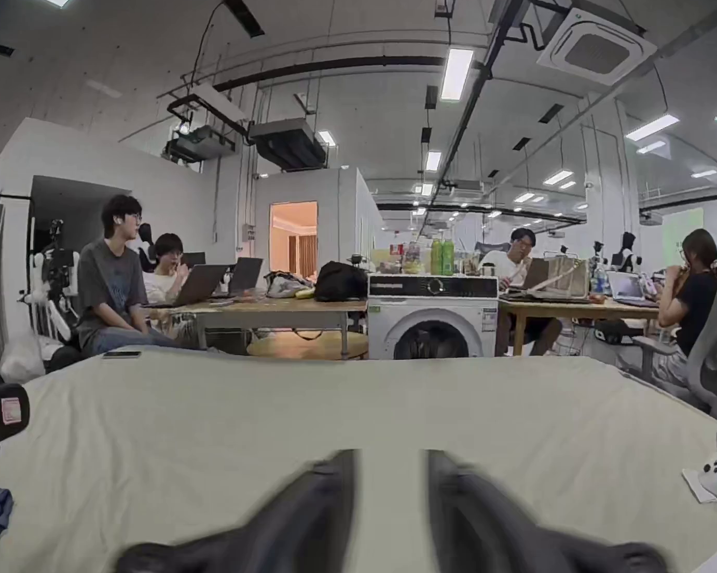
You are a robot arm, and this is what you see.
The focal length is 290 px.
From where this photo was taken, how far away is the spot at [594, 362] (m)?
Roughly 0.80 metres.

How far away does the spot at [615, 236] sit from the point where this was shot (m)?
Roughly 4.47 metres.

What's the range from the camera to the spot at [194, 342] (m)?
Roughly 1.45 metres.

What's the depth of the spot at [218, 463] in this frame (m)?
Roughly 0.38 metres.

